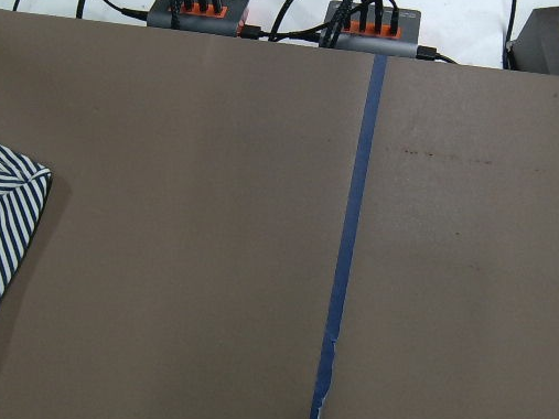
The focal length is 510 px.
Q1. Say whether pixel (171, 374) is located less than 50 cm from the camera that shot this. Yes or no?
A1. yes

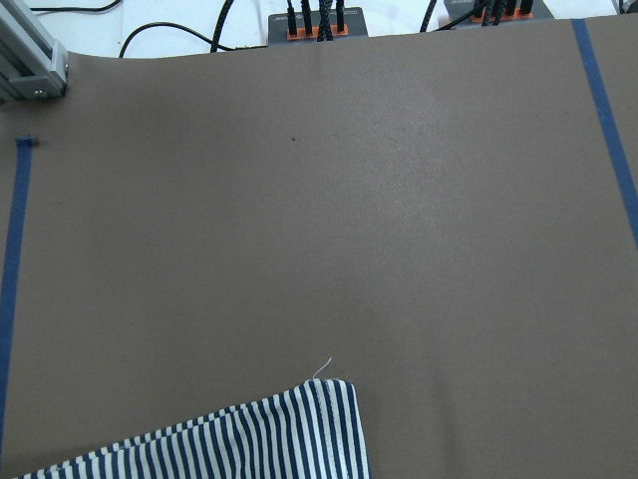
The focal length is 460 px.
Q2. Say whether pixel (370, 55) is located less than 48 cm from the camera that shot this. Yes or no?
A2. yes

